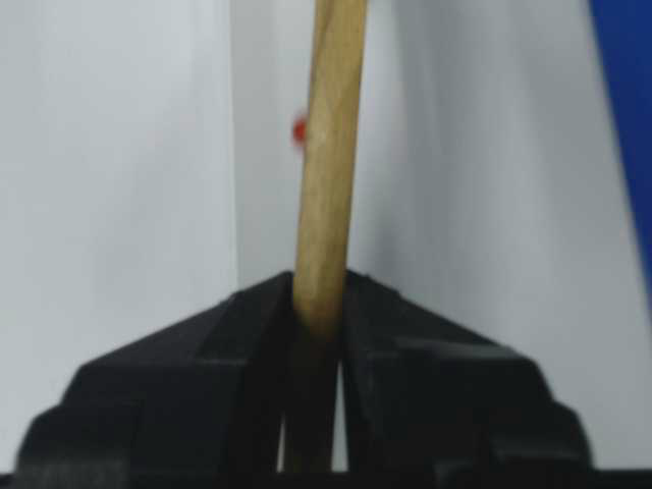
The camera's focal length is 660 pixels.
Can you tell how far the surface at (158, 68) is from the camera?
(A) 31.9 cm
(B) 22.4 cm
(B)
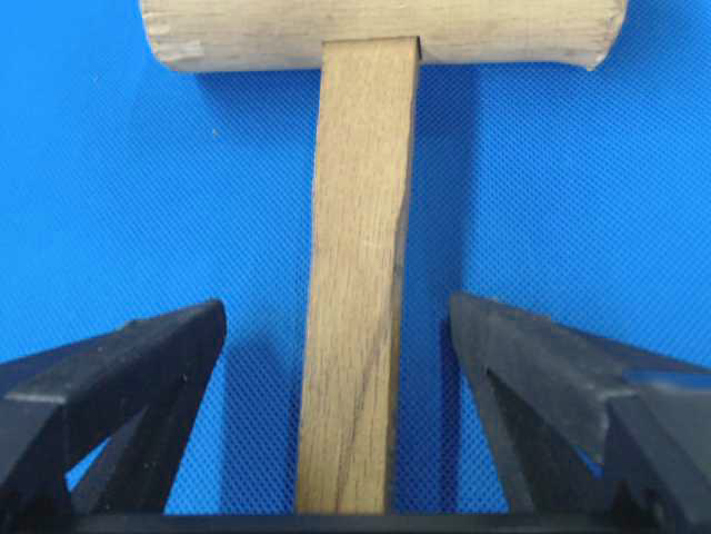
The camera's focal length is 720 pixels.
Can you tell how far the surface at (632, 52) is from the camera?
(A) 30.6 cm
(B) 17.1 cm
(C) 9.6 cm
(B)
